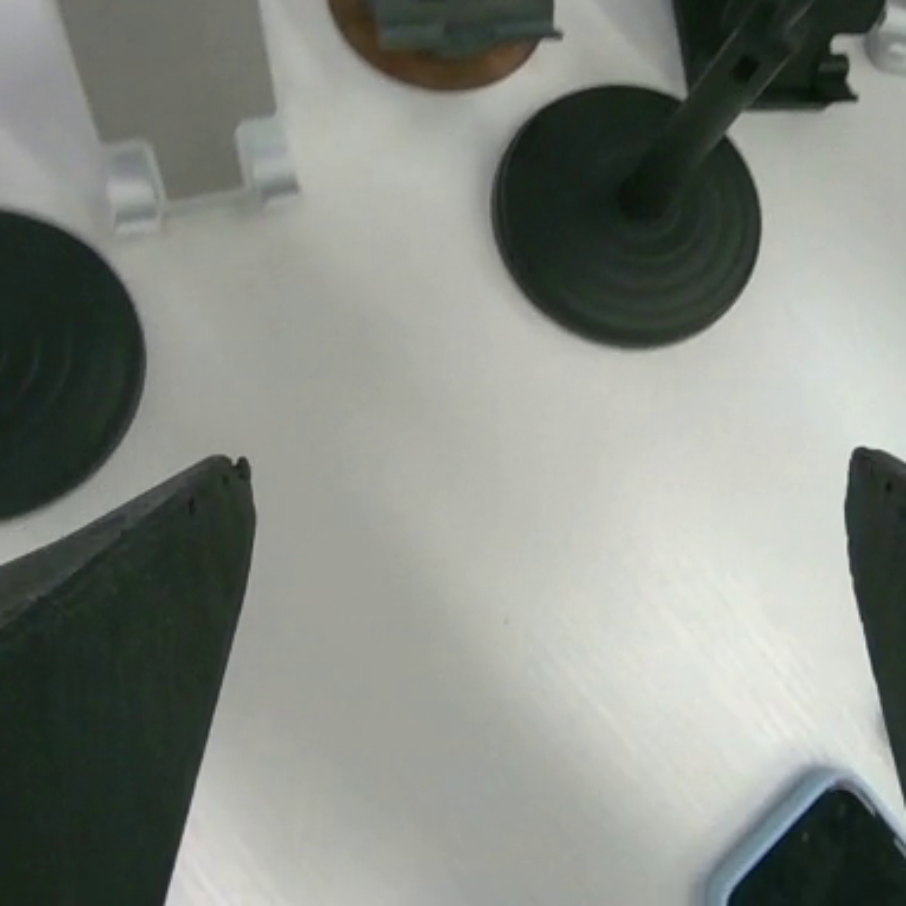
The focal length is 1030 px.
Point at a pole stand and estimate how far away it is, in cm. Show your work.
Pixel: (635, 280)
Edge pixels: (518, 132), (732, 304)
Apparent size = √((732 − 518)² + (304 − 132)²) = 275 px
True size ≈ 11.0 cm
Depth = focal length × true size / apparent size = 1030 × 11.0 / 275 = 41.2 cm
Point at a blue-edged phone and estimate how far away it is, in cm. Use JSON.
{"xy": [824, 859], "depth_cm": 36.6}
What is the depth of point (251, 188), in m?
0.376
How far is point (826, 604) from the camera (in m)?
0.400
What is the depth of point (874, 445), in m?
0.423
